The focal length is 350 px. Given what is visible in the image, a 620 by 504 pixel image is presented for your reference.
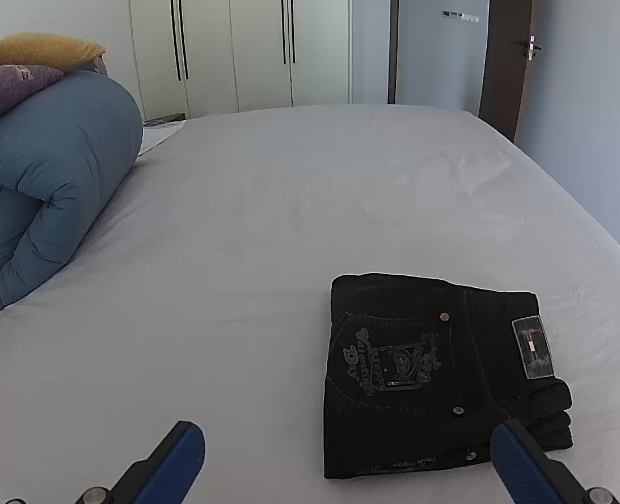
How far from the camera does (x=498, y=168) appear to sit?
0.828 meters

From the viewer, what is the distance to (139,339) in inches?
16.82

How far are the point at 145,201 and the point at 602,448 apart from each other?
982 mm

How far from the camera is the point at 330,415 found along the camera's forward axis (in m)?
0.298

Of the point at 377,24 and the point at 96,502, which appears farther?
the point at 377,24

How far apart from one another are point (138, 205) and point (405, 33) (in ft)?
9.487

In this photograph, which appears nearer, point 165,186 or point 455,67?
point 165,186

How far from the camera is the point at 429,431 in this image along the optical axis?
272mm

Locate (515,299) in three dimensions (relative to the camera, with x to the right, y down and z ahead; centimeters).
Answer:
(25.5, 5.0, 37.9)

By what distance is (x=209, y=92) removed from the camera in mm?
2213

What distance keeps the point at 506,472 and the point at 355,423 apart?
0.224 m

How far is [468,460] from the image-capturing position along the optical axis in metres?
0.249

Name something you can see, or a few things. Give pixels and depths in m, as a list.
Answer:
- bed [244,223]: 0.654 m
- black jeans [437,376]: 0.320 m

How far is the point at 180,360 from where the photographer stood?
0.393 meters

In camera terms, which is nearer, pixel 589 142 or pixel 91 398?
pixel 91 398

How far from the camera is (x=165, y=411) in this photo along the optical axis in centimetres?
33.5

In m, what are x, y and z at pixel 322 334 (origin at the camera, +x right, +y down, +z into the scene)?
(0.015, 0.099, 0.415)

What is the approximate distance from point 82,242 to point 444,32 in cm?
321.7
